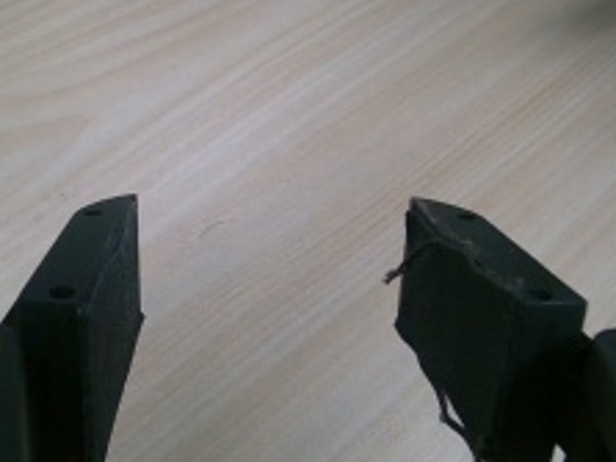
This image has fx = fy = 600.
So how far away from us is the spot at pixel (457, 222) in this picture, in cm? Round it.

about 10 cm

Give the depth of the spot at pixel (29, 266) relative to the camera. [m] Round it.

about 0.17 m

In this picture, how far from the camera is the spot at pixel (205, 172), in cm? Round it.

about 20 cm

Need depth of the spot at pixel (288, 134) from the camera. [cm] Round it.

about 21 cm

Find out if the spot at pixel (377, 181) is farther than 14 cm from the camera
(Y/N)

Y

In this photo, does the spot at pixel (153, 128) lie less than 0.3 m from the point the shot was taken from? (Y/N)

Y

